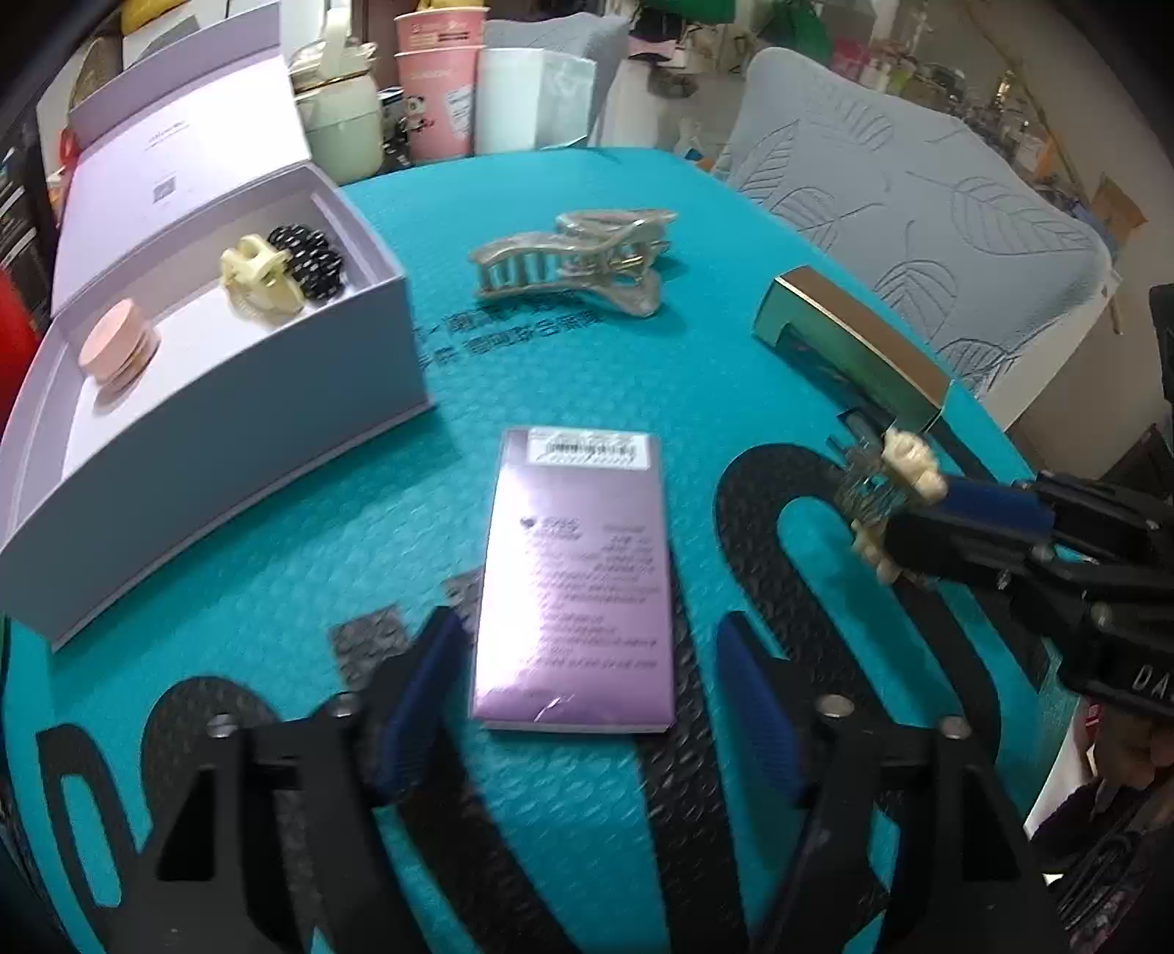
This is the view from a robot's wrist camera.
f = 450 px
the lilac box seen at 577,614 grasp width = 4.9 cm
